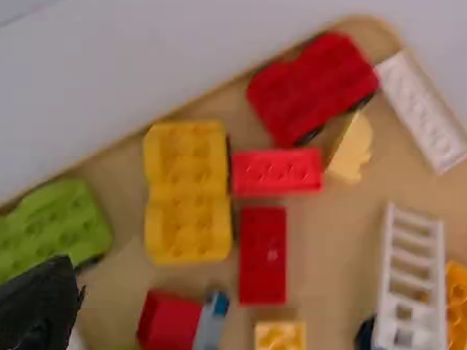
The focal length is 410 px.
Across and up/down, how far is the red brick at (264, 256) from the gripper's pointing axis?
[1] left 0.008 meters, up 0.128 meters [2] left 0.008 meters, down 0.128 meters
[2]
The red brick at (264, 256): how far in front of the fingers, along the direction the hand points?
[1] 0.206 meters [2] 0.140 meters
[2]
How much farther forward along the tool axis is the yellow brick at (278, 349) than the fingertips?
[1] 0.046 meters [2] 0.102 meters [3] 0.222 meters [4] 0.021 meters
[2]
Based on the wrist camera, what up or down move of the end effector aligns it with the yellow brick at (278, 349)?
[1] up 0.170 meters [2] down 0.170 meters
[2]
